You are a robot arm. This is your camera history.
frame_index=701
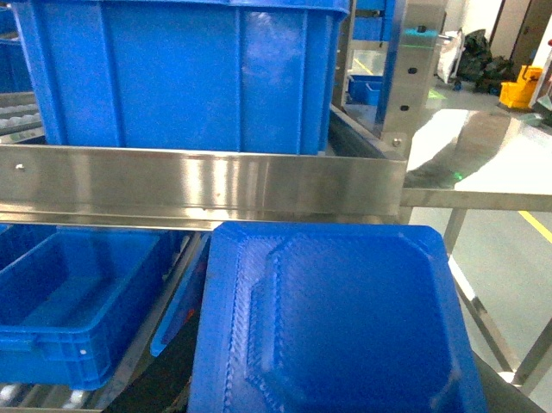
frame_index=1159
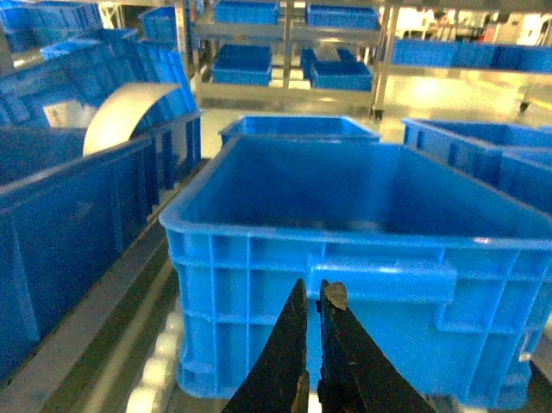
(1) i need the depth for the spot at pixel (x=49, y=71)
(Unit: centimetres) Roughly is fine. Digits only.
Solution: 60
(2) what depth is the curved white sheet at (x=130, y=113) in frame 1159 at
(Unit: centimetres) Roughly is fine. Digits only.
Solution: 55
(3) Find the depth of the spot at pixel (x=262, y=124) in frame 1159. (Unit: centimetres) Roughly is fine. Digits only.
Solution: 104
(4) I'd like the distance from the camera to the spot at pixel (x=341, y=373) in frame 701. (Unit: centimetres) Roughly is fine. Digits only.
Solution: 6
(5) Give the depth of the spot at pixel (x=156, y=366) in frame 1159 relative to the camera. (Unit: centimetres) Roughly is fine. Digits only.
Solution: 33
